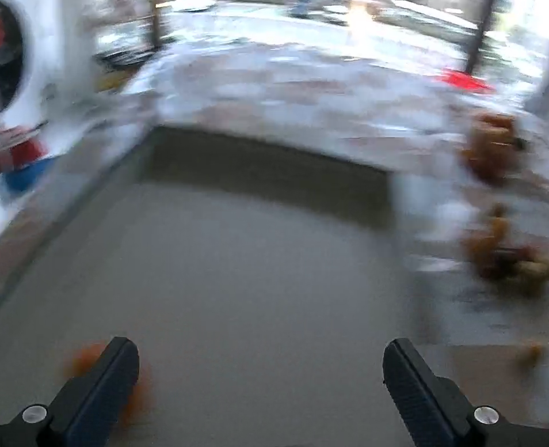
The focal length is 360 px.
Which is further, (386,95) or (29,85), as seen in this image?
(29,85)

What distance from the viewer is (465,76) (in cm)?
161.4

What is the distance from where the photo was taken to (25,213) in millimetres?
237

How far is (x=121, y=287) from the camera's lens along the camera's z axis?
0.656ft

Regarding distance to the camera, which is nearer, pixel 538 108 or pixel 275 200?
pixel 275 200

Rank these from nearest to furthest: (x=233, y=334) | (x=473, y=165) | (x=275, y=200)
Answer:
(x=233, y=334) → (x=275, y=200) → (x=473, y=165)

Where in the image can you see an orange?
(84, 362)

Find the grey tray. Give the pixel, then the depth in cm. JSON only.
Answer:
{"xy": [257, 208], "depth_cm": 27.1}

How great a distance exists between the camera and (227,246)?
237 millimetres

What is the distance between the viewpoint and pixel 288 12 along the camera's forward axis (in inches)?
85.02

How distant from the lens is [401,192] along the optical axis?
317 mm

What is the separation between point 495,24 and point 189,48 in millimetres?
1930

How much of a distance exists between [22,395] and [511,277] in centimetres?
35.3

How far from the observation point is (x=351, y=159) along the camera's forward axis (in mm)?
281

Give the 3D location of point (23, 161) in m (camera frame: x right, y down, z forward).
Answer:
(-0.876, -0.235, 1.012)

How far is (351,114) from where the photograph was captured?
43.3 cm

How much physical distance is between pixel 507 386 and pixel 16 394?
0.293m

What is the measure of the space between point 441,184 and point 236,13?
2.353 m

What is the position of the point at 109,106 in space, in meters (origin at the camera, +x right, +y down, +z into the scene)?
(-0.201, -0.147, 0.389)
